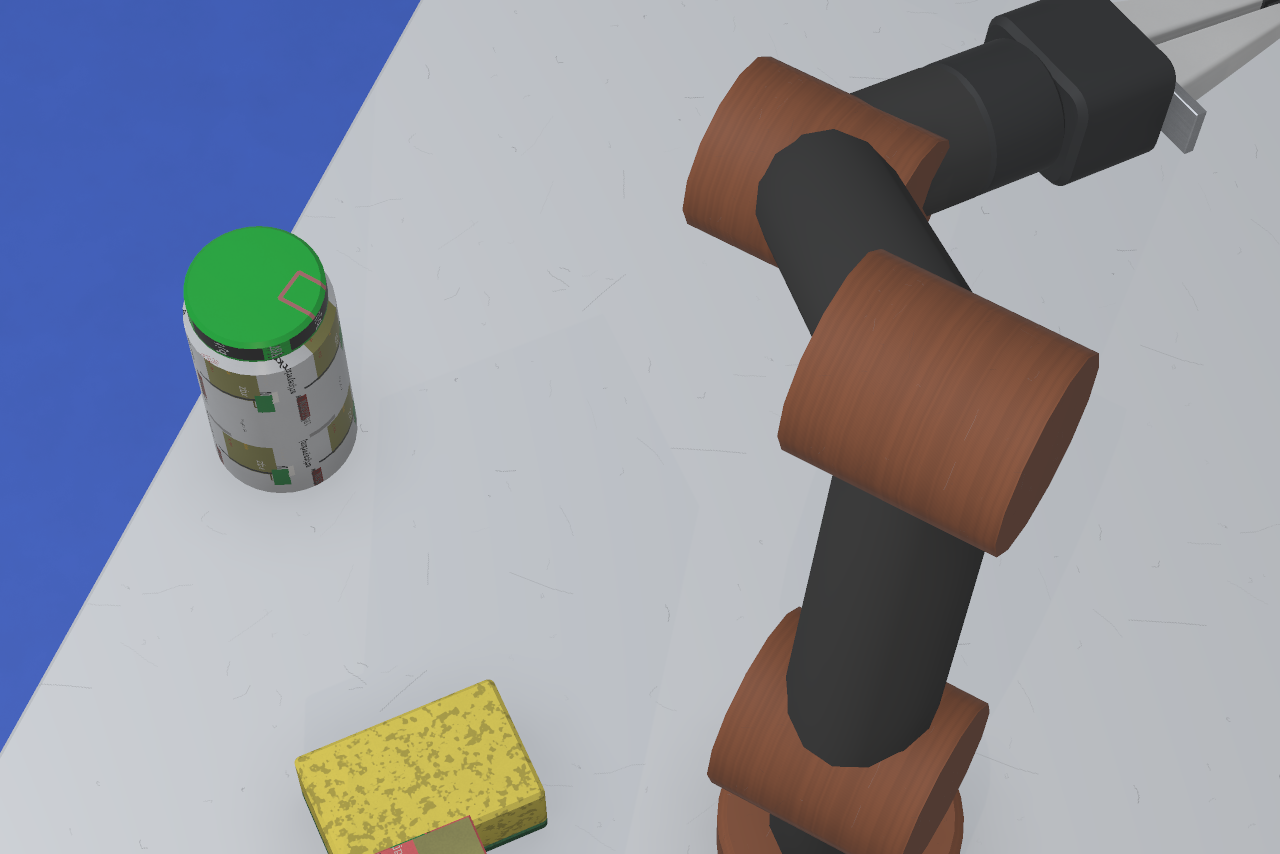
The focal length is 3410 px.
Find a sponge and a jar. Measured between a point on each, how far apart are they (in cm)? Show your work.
Sponge: pixel (425, 777), depth ≈ 143.9 cm
Jar: pixel (270, 359), depth ≈ 143.6 cm
Gap across the image ≈ 18.8 cm
Depth gap = 143.9 - 143.6 = 0.3 cm
Distance = √(gap across the image² + depth gap²) = √(18.8² + 0.3²) = 18.8 cm
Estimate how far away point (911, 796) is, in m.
1.32
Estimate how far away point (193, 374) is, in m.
2.63
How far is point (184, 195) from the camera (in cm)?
270.7
